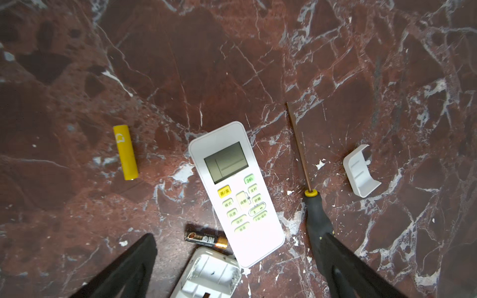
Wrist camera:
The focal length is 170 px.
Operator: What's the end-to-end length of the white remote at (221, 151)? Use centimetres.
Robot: 13.1 cm
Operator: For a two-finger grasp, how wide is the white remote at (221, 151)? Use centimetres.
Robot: 5.4 cm
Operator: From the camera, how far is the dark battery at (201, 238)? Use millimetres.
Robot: 161 mm
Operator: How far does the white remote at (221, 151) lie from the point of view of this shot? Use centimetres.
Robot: 15.3 cm
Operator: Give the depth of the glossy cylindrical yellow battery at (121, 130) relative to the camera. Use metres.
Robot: 0.137 m
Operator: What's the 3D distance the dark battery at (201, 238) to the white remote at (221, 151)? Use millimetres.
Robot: 81 mm
